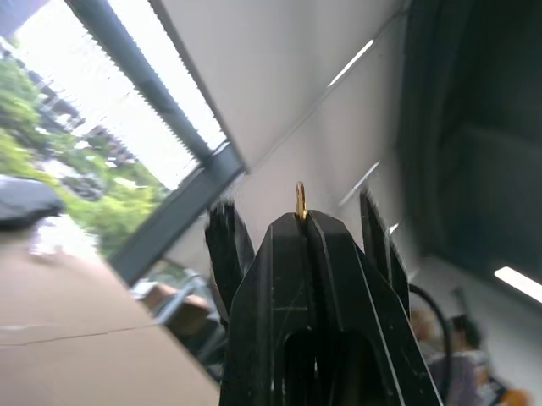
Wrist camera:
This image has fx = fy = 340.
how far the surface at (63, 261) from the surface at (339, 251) About 63 centimeters, straight-line.
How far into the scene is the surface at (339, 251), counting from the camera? Close to 7 centimeters.
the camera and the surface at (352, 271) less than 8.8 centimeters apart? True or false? True
